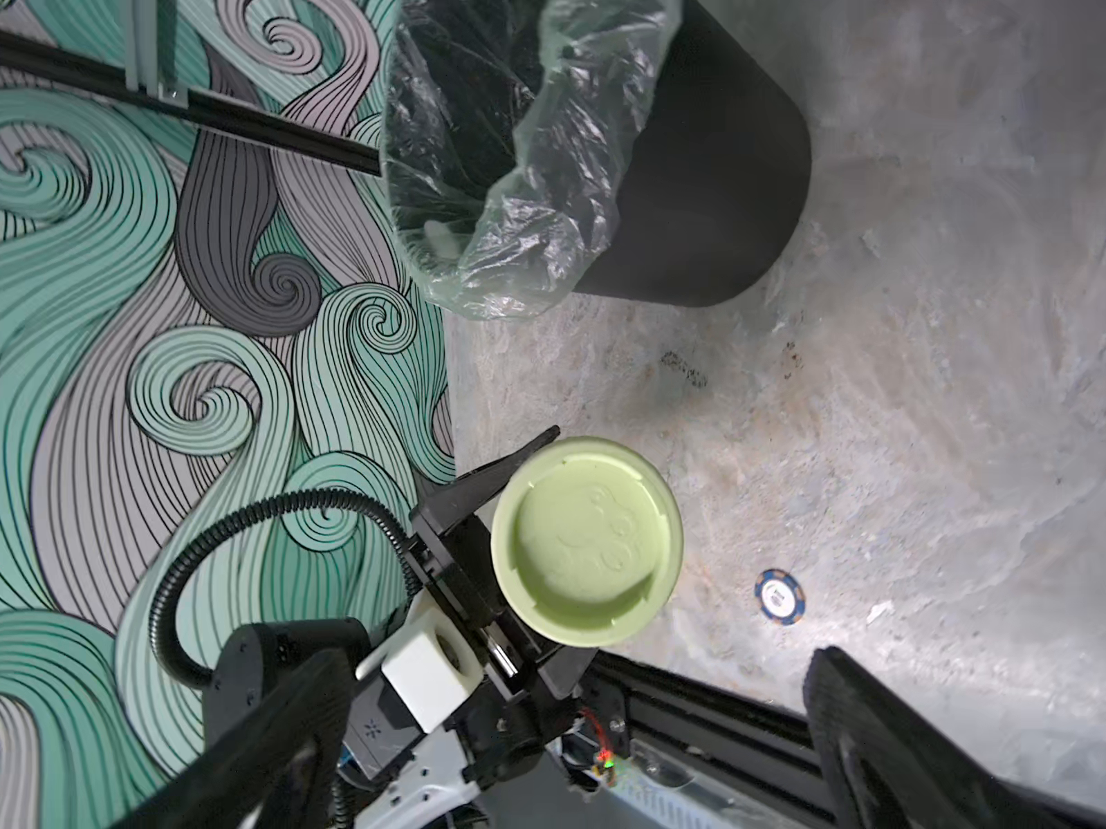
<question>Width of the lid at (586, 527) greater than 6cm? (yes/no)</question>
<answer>yes</answer>
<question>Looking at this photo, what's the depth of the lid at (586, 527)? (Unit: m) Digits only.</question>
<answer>0.191</answer>
